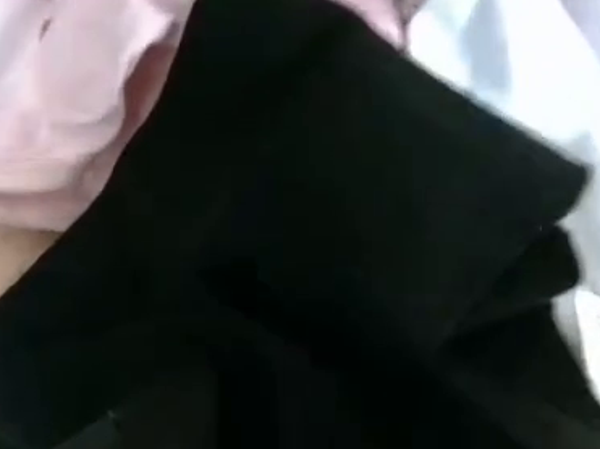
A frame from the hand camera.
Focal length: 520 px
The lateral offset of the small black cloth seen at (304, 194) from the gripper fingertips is 0.4 centimetres to the left.
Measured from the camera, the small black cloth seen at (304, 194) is 9.6 centimetres away.
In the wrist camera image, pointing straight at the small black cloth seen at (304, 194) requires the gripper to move up.
